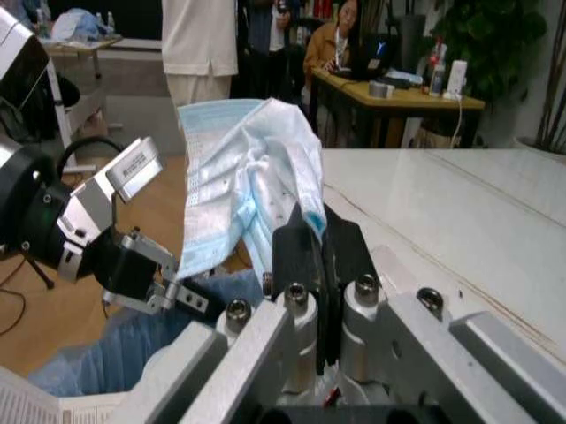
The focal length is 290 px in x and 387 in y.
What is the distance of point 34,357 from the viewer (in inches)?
45.31

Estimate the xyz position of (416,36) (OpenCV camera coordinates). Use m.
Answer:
(1.325, -1.279, 2.778)

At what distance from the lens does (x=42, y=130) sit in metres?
2.32

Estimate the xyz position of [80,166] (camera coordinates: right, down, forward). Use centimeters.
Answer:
(-164.9, -27.8, 233.5)

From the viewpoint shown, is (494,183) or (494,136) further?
(494,136)

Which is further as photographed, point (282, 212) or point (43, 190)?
point (43, 190)

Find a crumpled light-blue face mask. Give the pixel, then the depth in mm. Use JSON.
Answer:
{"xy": [243, 189], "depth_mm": 168}

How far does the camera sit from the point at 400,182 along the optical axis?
0.63m

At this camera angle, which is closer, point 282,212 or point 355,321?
point 355,321

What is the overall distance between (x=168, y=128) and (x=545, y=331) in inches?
139.41

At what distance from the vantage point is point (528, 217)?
1.797 ft

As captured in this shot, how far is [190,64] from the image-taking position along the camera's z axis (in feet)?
3.48

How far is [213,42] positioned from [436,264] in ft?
3.10

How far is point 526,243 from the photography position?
477 mm

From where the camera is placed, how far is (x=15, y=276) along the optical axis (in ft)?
4.81

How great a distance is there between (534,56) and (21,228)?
3154 millimetres

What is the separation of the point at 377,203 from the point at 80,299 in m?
1.46

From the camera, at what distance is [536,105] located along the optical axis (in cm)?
226.6
